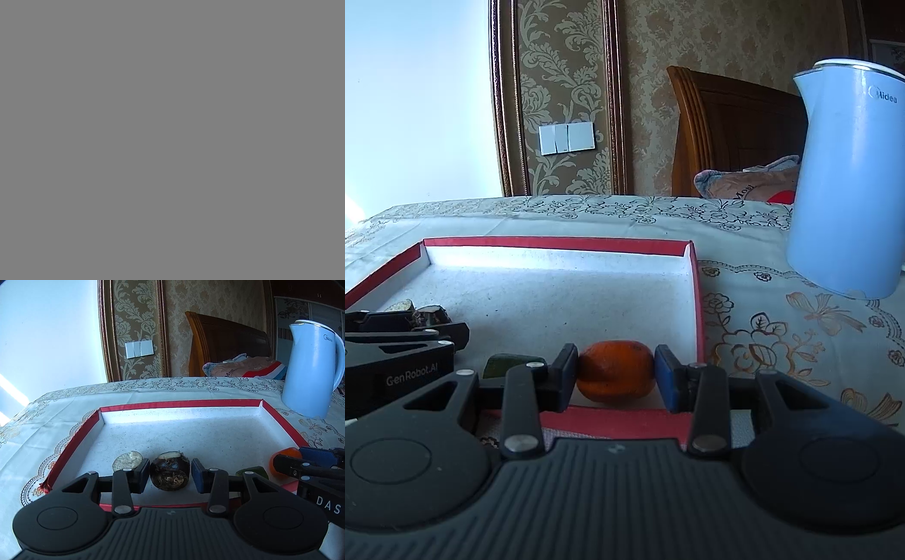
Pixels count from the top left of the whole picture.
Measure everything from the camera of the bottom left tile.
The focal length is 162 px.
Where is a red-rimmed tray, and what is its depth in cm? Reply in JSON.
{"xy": [71, 444], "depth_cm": 19.4}
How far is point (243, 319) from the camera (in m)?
1.51
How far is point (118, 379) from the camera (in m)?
0.82
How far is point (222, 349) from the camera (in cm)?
119.9
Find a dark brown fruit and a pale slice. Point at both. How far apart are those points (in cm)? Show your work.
Dark brown fruit: pixel (170, 470), depth: about 13.3 cm
Pale slice: pixel (127, 461), depth: about 16.4 cm
Offset in the image plane: about 4.6 cm
Depth offset = 16.4 - 13.3 = 3.1 cm
Distance = sqrt(offset in the image plane^2 + depth offset^2) = sqrt(4.6^2 + 3.1^2) = 5.5 cm
